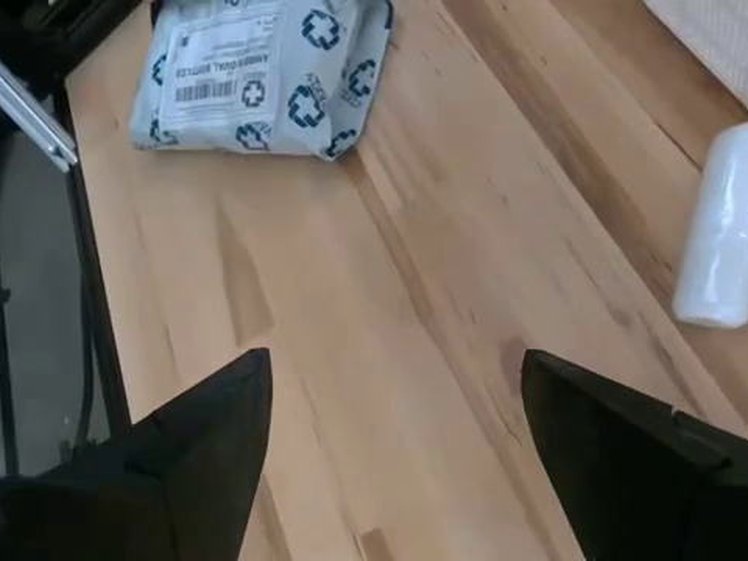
Query: How big is the sideways gap from the hand to the white tube at (730, 226), and which way, in cm? Roughly is fine.
Result: right by 13 centimeters
Query: How far to go forward till I'm level with the white tube at (730, 226), in cm? Roughly is fine.
Result: roughly 9 centimeters
